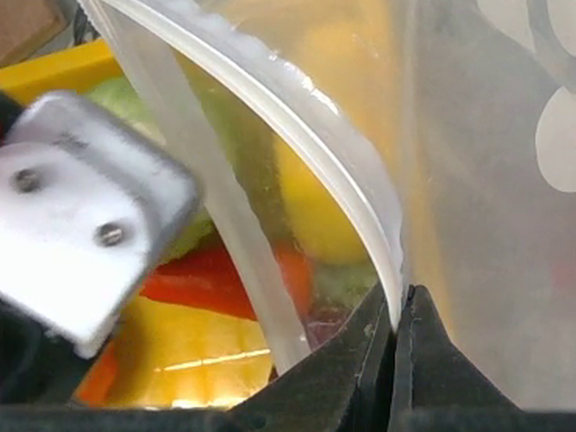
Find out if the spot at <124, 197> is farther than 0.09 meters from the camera Yes
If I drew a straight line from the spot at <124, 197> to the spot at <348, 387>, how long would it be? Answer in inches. Roughly 3.4 inches
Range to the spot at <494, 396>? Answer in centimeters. Roughly 8.1 centimeters
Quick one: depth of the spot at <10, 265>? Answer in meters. Roughly 0.158 meters
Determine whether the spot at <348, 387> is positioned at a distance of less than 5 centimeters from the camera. No
